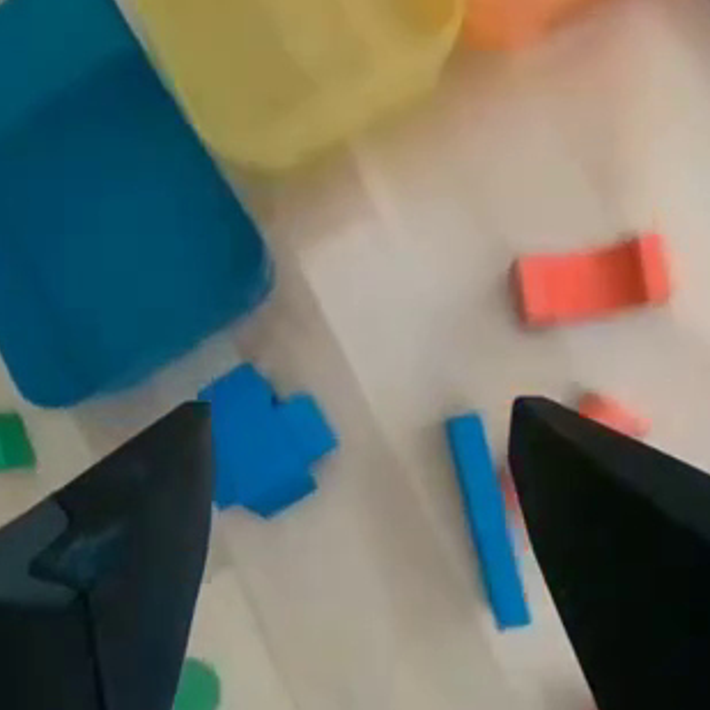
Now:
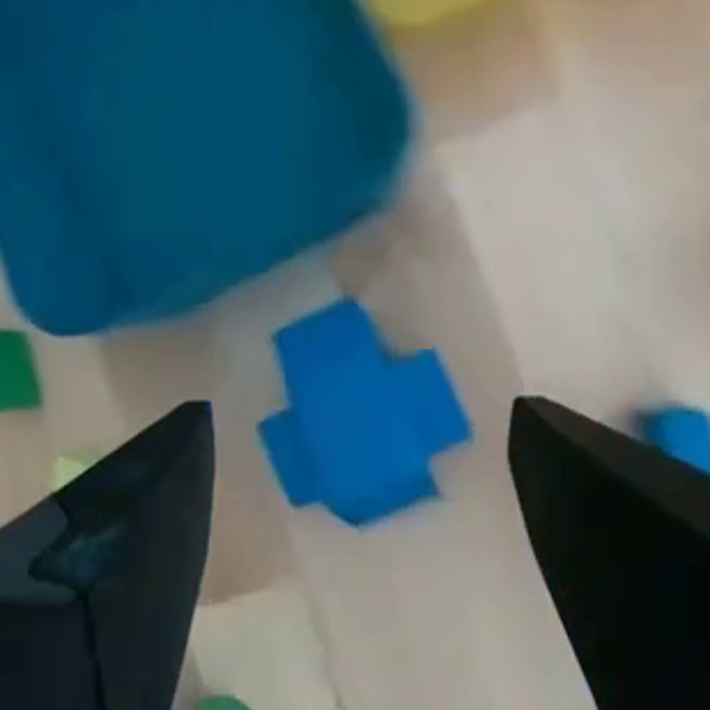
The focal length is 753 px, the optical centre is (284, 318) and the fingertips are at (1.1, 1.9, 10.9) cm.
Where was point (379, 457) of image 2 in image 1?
[276, 468]
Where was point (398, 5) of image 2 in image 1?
[261, 164]
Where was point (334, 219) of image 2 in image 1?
[228, 313]
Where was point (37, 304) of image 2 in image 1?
[31, 385]
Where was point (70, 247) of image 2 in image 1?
[48, 346]
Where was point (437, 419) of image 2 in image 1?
[314, 437]
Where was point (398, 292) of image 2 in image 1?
[280, 356]
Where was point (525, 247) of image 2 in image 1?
[362, 316]
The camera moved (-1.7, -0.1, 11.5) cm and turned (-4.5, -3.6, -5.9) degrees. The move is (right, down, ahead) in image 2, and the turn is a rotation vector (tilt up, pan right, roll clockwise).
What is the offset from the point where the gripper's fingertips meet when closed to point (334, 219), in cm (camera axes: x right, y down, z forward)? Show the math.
Match in image 1: (228, 313)
Lens distortion: small
Without the rotation = (228, 313) rotated by (4.5, 3.6, 5.9) degrees = (279, 251)
Shift in x = 279 - 334 = -55 px
Pixels from centre = 279 - 284 = -5 px
Depth = (focal length * move right - pixels from centre * move ahead) / shift = (753 * (-1.7) - (-5) * 11.5) / (-55) = (-1280.1 - (-57.5)) / (-55) = -1222.6 / (-55) = 22.2 cm
Right of the camera = (x - centre x) * depth / focal length = (334 - 284) * 22.2 / 753 = 1.5 cm
Down from the camera = (y - centre y) * depth / focal length = (219 - 318) * 22.2 / 753 = -2.9 cm
From the fingertips = (right, down, depth) - fingertips = (1.5, -2.9, 22.2) - (1.1, 1.9, 10.9) = (0.4, -4.8, 11.3) cm
Is that point where the fingertips would close? no
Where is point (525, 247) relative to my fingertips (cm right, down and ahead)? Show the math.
Match in image 1: (362, 316)
Lens distortion: small
Without the rotation = (362, 316) rotated by (4.5, 3.6, 5.9) degrees = (413, 267)
Shift in x = 413 - 525 = -112 px
Pixels from centre = 413 - 284 = 129 px
Depth = (focal length * move right - pixels from centre * move ahead) / shift = (753 * (-1.7) - 129 * 11.5) / (-112) = (-1280.1 - 1483.5) / (-112) = -2763.6 / (-112) = 24.7 cm
Right of the camera = (x - centre x) * depth / focal length = (525 - 284) * 24.7 / 753 = 7.9 cm
Down from the camera = (y - centre y) * depth / focal length = (247 - 318) * 24.7 / 753 = -2.3 cm
From the fingertips = (right, down, depth) - fingertips = (7.9, -2.3, 24.7) - (1.1, 1.9, 10.9) = (6.8, -4.2, 13.8) cm
Is that point where the fingertips would close? no
